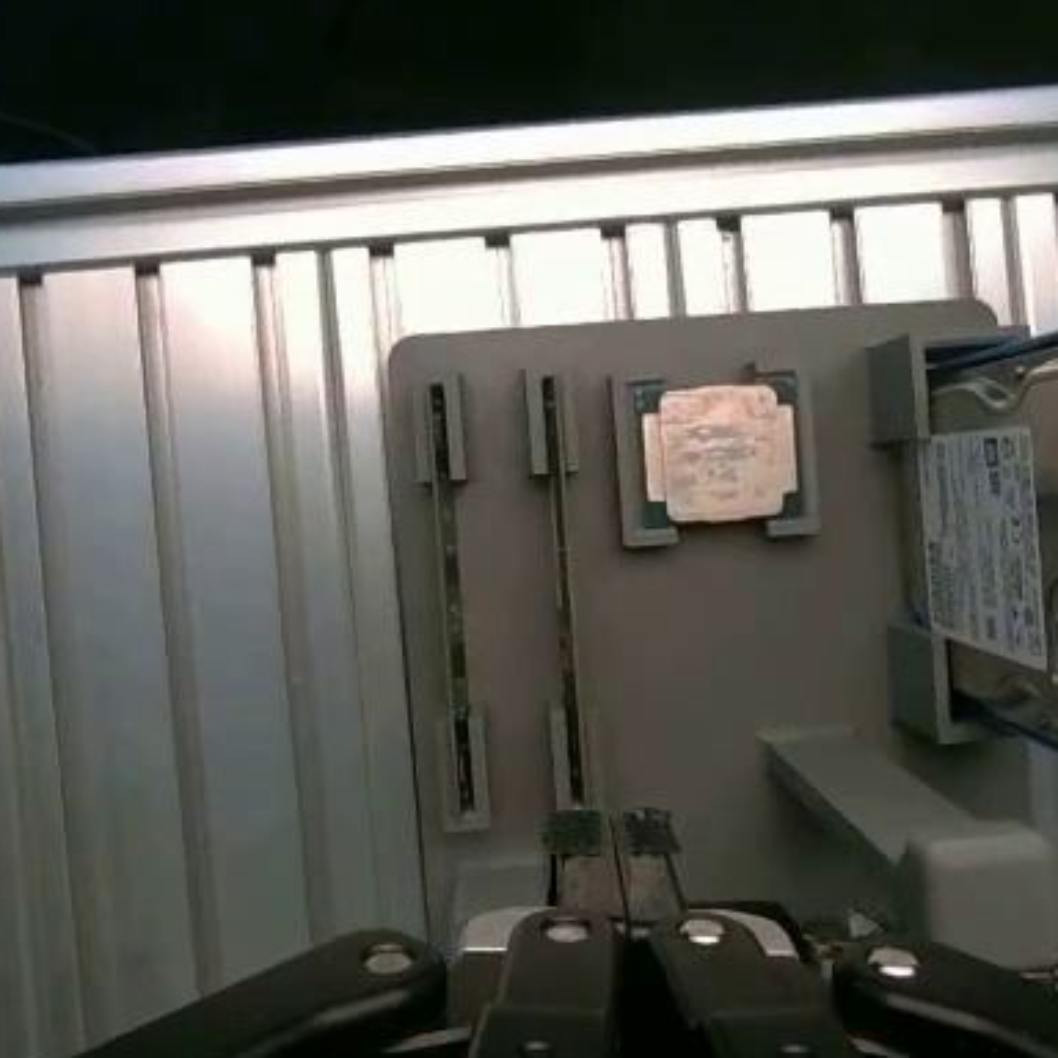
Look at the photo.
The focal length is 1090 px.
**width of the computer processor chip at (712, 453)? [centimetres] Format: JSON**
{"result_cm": 5}

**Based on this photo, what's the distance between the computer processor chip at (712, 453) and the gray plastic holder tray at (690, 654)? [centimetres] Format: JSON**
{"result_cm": 7}

